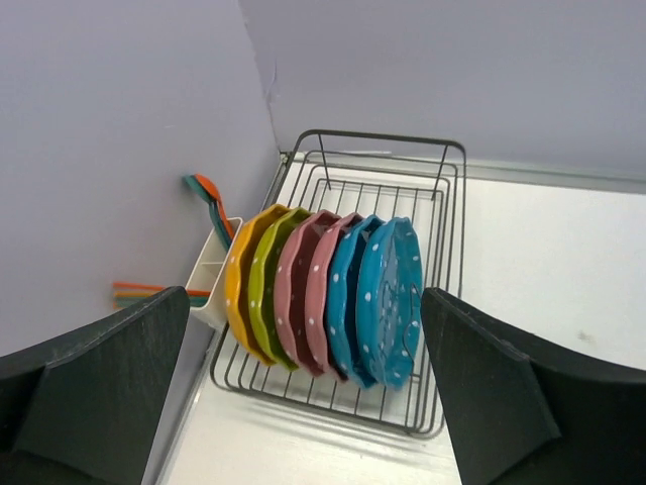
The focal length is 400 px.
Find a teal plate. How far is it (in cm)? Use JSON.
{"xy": [346, 262], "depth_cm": 38.7}
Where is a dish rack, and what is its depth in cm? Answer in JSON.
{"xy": [344, 181], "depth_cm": 69.8}
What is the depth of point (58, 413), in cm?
7.5
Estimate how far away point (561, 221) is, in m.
0.599
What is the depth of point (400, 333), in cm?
46.0
